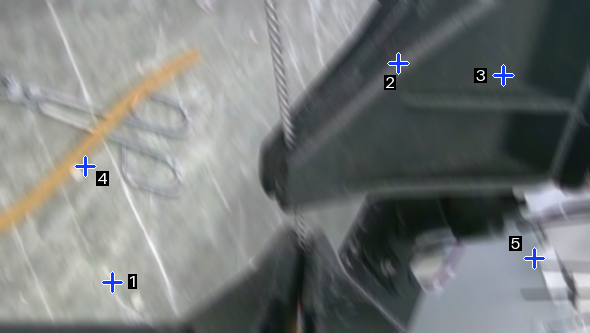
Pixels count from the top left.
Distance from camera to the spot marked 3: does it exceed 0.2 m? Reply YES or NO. NO
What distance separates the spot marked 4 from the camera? Its depth is about 0.351 m.
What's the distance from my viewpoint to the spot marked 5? Approximately 0.864 m.
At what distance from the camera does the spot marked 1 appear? It's roughly 0.344 m from the lens.
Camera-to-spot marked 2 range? 0.111 m or so.
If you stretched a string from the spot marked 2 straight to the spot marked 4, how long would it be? Close to 0.290 m.
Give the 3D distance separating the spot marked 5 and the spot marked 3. The distance is about 0.838 m.
